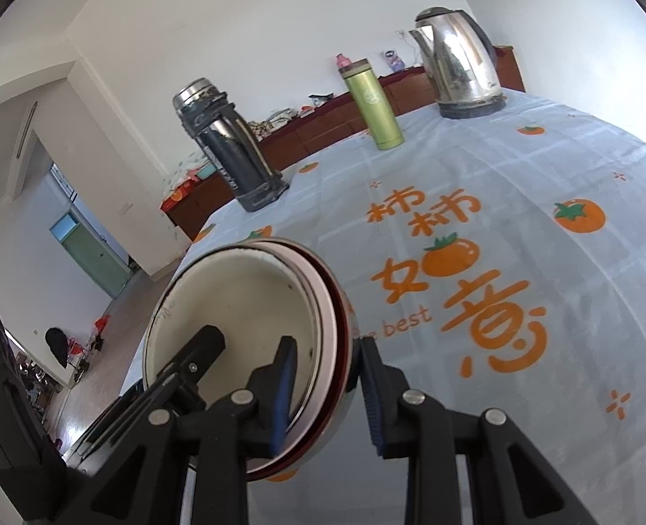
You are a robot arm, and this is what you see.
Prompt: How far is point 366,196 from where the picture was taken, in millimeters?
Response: 396 mm

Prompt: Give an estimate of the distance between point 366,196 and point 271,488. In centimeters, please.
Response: 37.2 cm

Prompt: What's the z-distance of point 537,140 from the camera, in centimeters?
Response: 28.6 cm

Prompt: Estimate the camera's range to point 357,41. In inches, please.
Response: 72.0 in

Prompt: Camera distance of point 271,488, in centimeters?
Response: 15.1 cm

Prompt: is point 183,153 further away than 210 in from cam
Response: no

